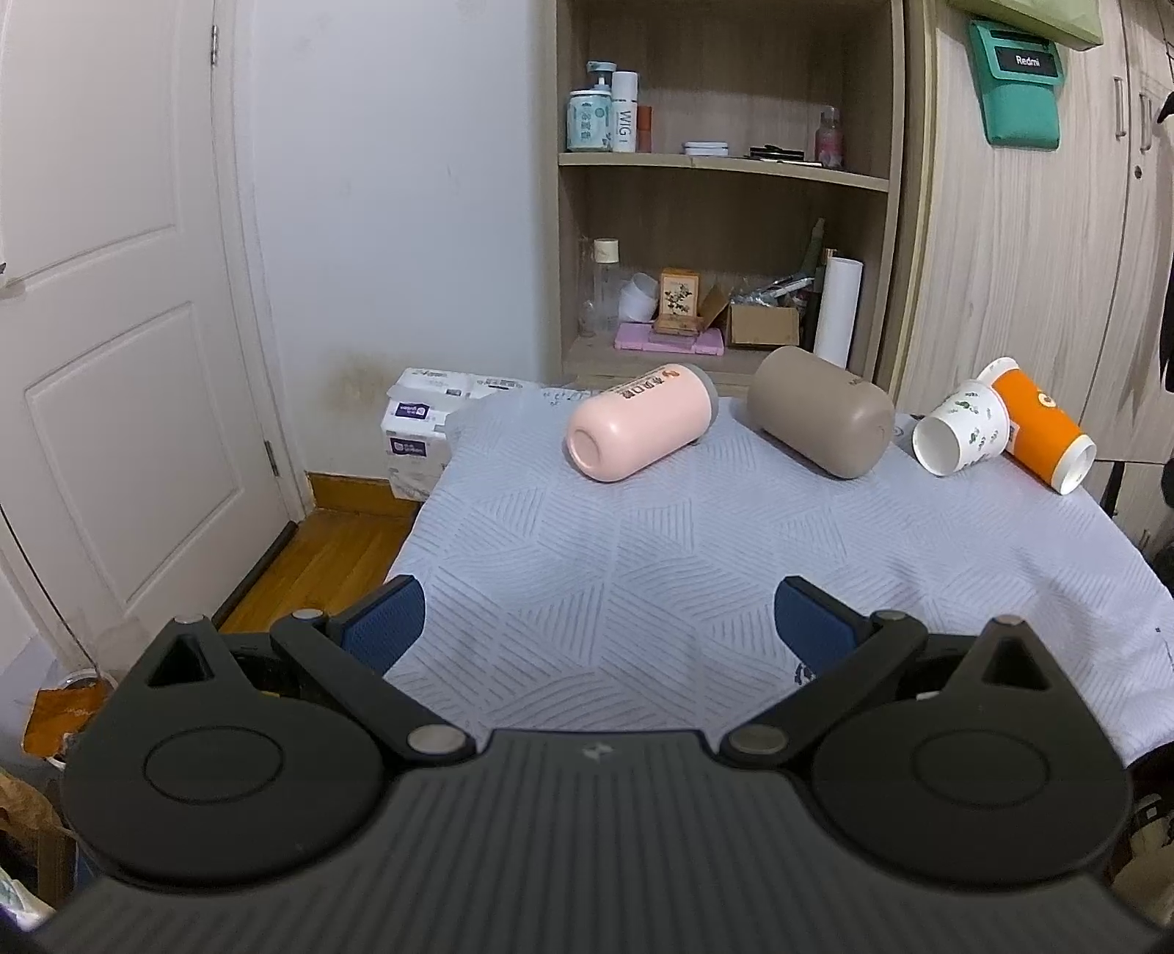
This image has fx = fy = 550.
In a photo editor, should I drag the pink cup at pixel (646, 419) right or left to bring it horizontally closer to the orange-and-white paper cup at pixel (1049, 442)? Right.
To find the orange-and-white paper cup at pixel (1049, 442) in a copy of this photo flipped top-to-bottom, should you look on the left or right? Right.
